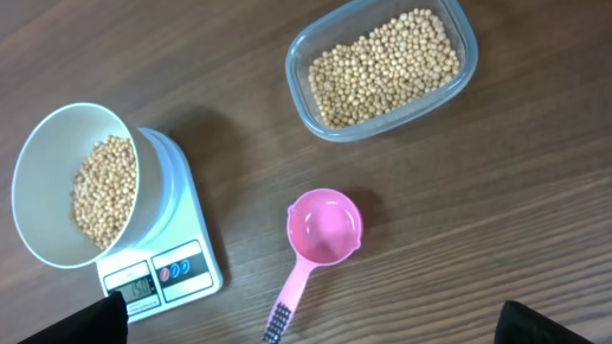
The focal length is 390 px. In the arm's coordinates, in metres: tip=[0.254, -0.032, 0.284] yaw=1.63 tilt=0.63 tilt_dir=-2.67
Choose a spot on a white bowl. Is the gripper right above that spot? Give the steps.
White bowl: at (81, 123)
Where the gripper would land: (398, 255)
Error right in the image ≈ -0.331 m
Error up in the image ≈ 0.139 m
Image right, in the arm's axes = (cos(yaw), sin(yaw)) = (cos(1.63), sin(1.63)) = (-0.059, 0.998)
Image up, in the arm's axes = (-sin(yaw), cos(yaw)) = (-0.998, -0.059)
Move = error right · image right + error up · image up = -0.331 · (-0.059, 0.998) + 0.139 · (-0.998, -0.059) = (-0.119, -0.339) m
Target = tip + move = (0.254, -0.032) + (-0.119, -0.339) = (0.135, -0.371) m
Distance to move = √((-0.119)² + (-0.339)²) = 0.359 m
Lined up (within 0.02 m)? 0.359 ≥ 0.02, so no
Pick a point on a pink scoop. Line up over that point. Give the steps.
Pink scoop: at (324, 225)
Where the gripper would land: (398, 255)
Error right in the image ≈ -0.071 m
Error up in the image ≈ 0.029 m
Image right, in the arm's axes = (cos(yaw), sin(yaw)) = (cos(1.63), sin(1.63)) = (-0.059, 0.998)
Image up, in the arm's axes = (-sin(yaw), cos(yaw)) = (-0.998, -0.059)
Move = error right · image right + error up · image up = -0.071 · (-0.059, 0.998) + 0.029 · (-0.998, -0.059) = (-0.025, -0.073) m
Target = tip + move = (0.254, -0.032) + (-0.025, -0.073) = (0.229, -0.105) m
Distance to move = √((-0.025)² + (-0.073)²) = 0.077 m
Lined up already (within 0.02 m)? 0.077 ≥ 0.02, so no
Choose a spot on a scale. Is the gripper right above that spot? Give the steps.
Scale: at (162, 272)
Where the gripper would land: (398, 255)
Error right in the image ≈ -0.261 m
Error up in the image ≈ -0.023 m
Image right, in the arm's axes = (cos(yaw), sin(yaw)) = (cos(1.63), sin(1.63)) = (-0.059, 0.998)
Image up, in the arm's axes = (-sin(yaw), cos(yaw)) = (-0.998, -0.059)
Move = error right · image right + error up · image up = -0.261 · (-0.059, 0.998) + (-0.023) · (-0.998, -0.059) = (0.038, -0.259) m
Target = tip + move = (0.254, -0.032) + (0.038, -0.259) = (0.292, -0.291) m
Distance to move = √(0.038² + (-0.259)²) = 0.262 m
Lined up (within 0.02 m)? 0.262 ≥ 0.02, so no
